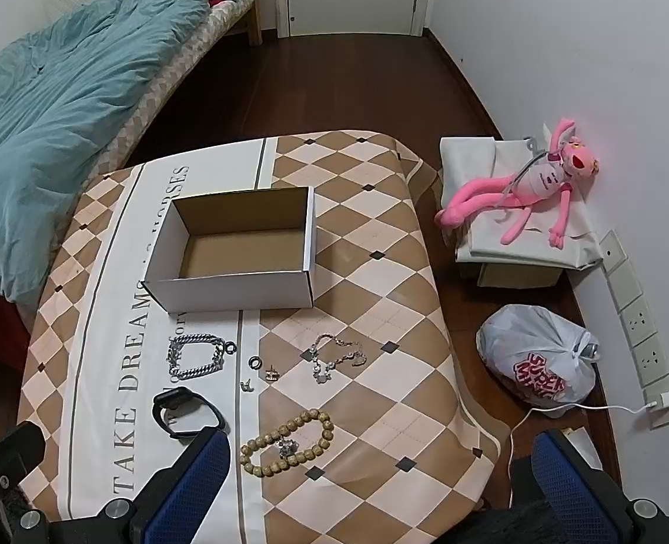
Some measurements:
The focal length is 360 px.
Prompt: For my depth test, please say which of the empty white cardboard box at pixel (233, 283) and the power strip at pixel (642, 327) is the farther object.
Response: The farther one is the power strip.

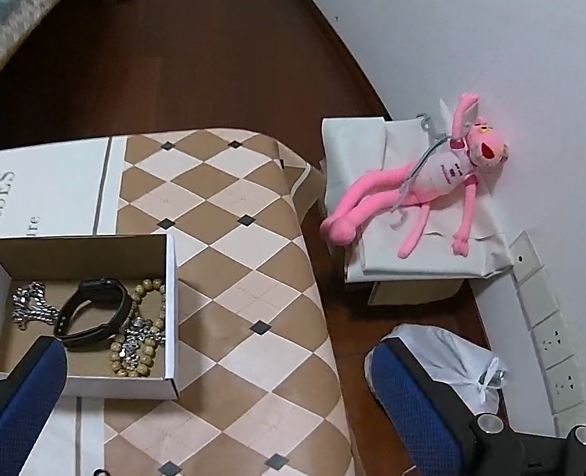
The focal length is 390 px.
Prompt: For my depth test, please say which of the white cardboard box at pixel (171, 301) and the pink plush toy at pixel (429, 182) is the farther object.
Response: The farther one is the pink plush toy.

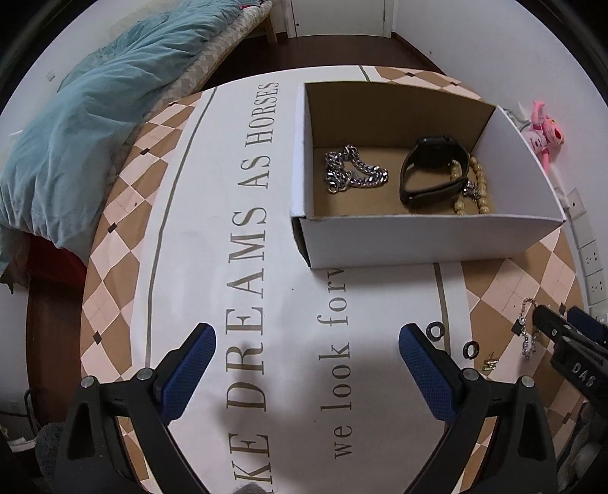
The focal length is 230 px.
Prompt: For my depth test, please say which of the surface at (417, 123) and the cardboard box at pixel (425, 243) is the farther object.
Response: The farther one is the surface at (417, 123).

